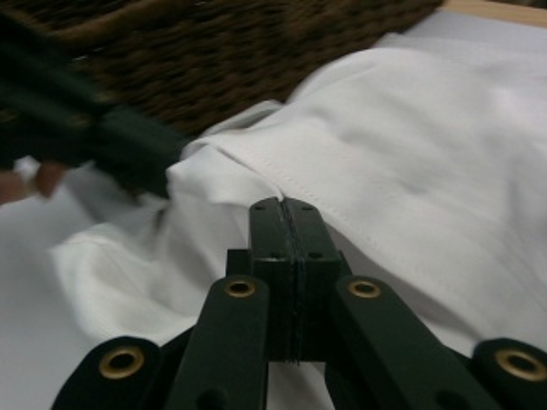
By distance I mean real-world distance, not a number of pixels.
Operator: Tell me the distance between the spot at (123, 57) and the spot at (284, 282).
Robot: About 16.6 cm, straight-line.
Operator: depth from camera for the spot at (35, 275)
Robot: Somewhere near 21.8 cm.
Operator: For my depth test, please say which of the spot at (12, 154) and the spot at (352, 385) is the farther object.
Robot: The spot at (12, 154) is the farther one.
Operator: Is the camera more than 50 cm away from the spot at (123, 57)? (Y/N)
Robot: N.
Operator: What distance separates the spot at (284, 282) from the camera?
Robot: Estimated at 7.8 cm.
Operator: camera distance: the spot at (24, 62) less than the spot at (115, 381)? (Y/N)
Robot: N.
